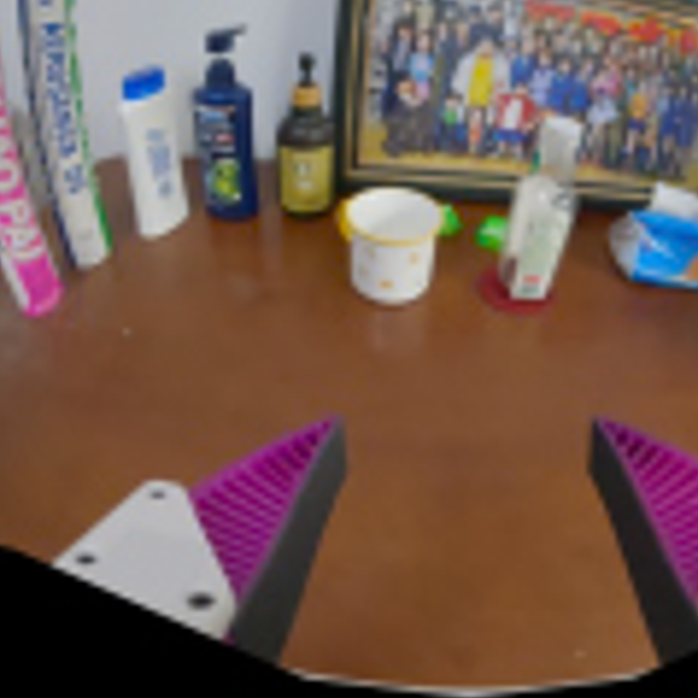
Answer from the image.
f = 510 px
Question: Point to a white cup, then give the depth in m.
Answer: (x=390, y=243), 0.471 meters

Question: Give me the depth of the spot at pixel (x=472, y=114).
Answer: About 0.596 meters.

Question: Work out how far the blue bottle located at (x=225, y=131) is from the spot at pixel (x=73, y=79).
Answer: About 0.197 meters.

